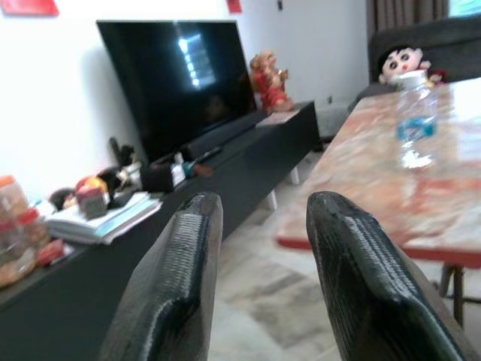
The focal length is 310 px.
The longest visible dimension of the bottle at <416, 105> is 140 millimetres.
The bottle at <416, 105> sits 432 millimetres from the camera.
